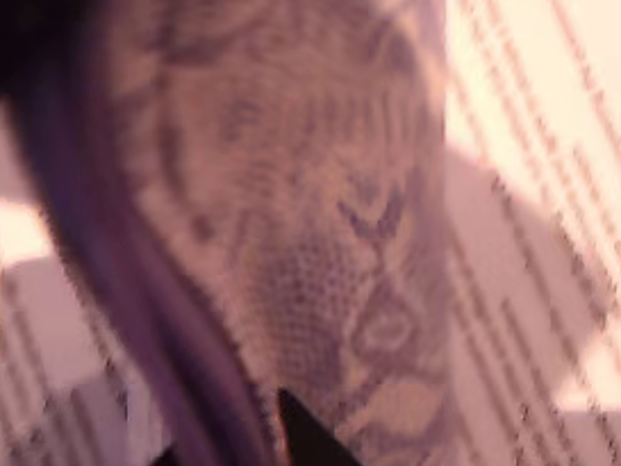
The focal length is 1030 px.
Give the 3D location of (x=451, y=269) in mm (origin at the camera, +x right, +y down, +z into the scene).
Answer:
(27, 7, 202)

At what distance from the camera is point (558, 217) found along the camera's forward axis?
20.5cm

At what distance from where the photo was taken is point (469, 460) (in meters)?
0.200

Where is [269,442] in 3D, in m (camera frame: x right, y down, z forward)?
(-0.004, 0.022, 0.111)

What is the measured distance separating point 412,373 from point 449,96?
55 mm

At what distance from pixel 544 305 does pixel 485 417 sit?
2.4 centimetres

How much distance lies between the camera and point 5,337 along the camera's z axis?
0.632 ft

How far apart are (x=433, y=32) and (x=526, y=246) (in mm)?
46

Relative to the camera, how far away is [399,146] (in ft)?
0.654

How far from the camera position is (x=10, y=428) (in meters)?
0.191

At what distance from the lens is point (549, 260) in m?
0.204

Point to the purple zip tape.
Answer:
(155, 317)

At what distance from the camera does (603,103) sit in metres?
0.208

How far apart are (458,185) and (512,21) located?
0.035 metres

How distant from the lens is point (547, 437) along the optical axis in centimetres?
20.2
